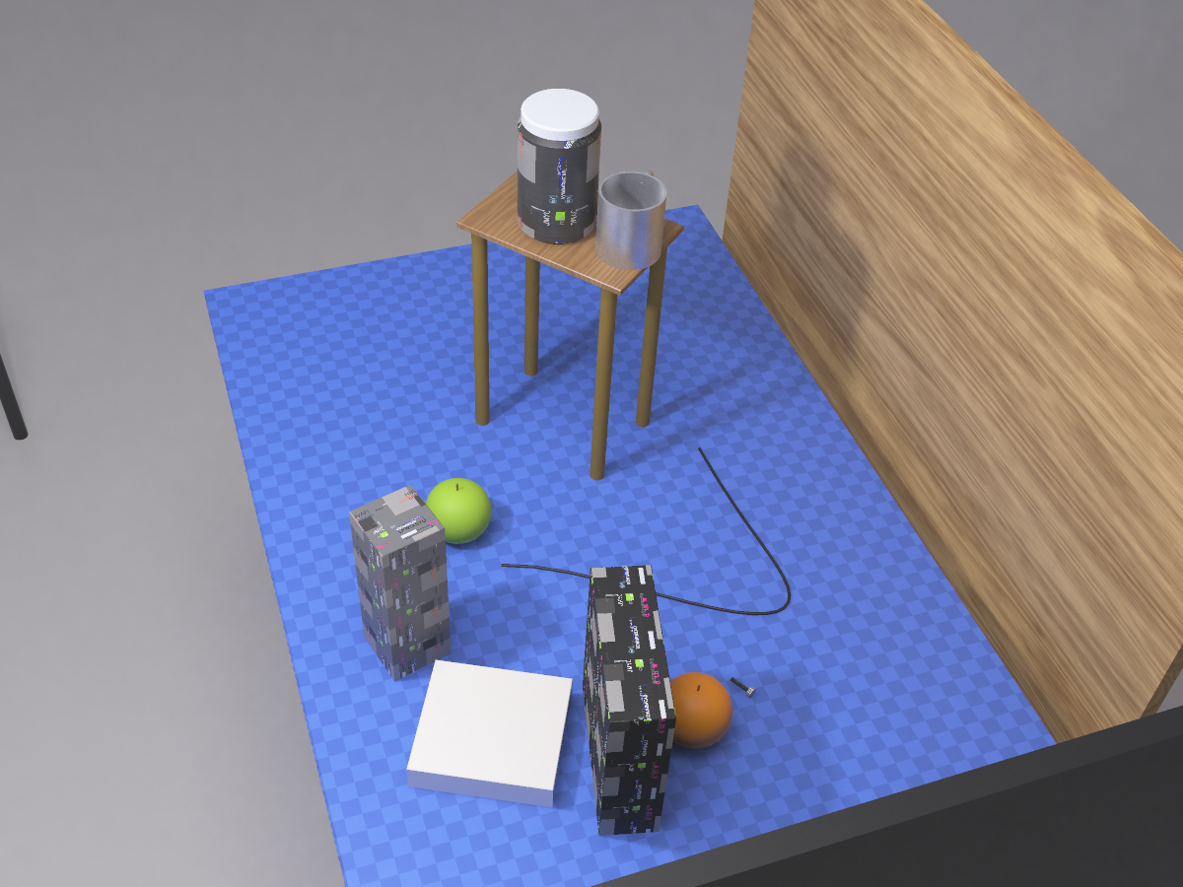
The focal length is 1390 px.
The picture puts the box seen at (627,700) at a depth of 1.2 metres.
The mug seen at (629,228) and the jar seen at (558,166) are 0.1 metres apart.
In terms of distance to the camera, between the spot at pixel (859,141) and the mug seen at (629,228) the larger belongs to the spot at pixel (859,141).
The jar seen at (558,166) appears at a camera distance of 1.4 metres.
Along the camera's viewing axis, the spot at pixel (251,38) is 3.9 metres out.
